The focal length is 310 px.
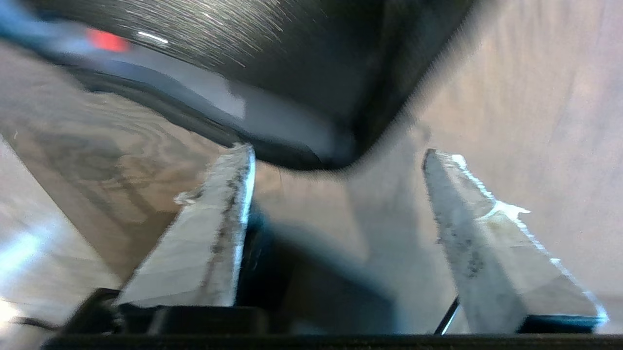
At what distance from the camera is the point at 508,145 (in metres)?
0.31

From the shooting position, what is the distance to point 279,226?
0.47 meters

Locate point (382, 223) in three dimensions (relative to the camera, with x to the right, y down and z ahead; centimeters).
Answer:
(9.7, 6.4, 42.2)

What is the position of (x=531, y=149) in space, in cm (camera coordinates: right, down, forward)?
(22.5, -2.8, 31.2)

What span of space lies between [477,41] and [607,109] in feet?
0.45

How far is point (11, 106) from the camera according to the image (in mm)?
415

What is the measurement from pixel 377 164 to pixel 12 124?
509mm

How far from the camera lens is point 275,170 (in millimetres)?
399

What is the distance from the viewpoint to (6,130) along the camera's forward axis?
1.465ft

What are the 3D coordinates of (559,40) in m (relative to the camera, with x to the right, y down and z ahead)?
(0.203, -0.111, 0.247)

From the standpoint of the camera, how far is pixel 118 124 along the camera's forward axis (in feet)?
1.31

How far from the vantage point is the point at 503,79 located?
10.82 inches

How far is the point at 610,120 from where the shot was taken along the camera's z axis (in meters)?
0.28

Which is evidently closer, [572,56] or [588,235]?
[572,56]

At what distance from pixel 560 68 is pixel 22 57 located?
56.2 centimetres

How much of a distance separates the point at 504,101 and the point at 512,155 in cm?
6.6

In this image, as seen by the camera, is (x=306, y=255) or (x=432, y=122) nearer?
(x=432, y=122)

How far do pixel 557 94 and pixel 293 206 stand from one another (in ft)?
1.04

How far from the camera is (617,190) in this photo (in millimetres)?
321

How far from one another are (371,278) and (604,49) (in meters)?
0.40

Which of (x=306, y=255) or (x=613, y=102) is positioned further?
(x=306, y=255)
